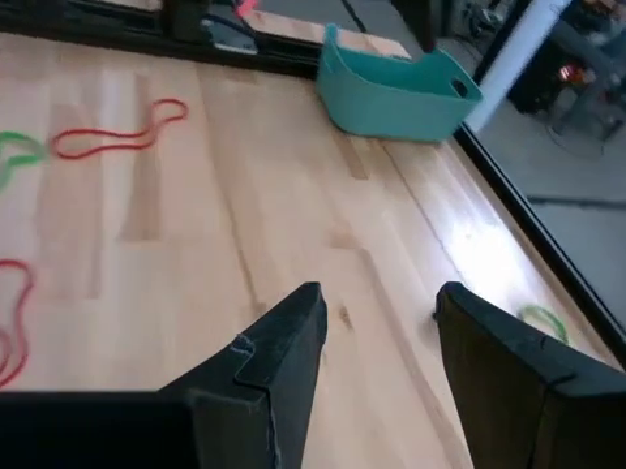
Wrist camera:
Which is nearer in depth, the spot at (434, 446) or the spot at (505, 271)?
the spot at (434, 446)
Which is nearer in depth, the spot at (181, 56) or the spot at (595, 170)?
the spot at (181, 56)
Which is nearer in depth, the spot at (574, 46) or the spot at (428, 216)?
the spot at (428, 216)
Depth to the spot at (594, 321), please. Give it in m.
0.423 m
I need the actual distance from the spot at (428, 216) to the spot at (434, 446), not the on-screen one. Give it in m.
0.243 m
